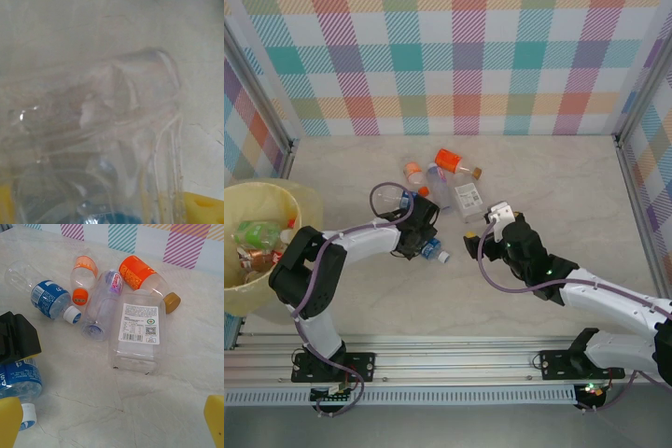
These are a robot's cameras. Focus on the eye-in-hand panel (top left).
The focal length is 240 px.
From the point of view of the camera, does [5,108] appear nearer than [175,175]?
Yes

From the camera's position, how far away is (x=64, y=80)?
3.92 inches

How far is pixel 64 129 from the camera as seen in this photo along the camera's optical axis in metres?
0.10

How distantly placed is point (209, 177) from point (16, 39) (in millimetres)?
125

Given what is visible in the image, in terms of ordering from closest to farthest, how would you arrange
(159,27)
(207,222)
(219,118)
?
1. (207,222)
2. (159,27)
3. (219,118)

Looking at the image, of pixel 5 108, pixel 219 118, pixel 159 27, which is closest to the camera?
pixel 5 108

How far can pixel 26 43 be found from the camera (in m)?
0.09

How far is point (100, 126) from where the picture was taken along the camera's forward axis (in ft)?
0.35

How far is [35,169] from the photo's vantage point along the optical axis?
9.5cm

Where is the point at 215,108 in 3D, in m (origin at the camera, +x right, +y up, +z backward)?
(0.056, 0.002, -0.138)

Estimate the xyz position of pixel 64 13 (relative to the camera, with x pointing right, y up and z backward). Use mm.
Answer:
(-19, 40, -96)

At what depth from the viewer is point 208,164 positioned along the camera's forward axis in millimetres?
142

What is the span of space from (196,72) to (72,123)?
70mm

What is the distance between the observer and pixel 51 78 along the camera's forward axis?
0.10 m

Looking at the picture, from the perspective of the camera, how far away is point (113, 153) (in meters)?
0.11

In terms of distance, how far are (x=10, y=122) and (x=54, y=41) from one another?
3.6 cm

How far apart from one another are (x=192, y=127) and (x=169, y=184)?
0.03 meters

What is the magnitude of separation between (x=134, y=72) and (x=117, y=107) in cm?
1.8

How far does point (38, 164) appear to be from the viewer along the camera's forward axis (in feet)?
0.32

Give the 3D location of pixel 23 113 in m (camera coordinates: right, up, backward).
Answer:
(-0.035, -0.001, -0.093)

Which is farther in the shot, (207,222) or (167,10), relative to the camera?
(167,10)

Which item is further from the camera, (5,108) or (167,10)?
(167,10)

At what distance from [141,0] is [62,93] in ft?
0.18
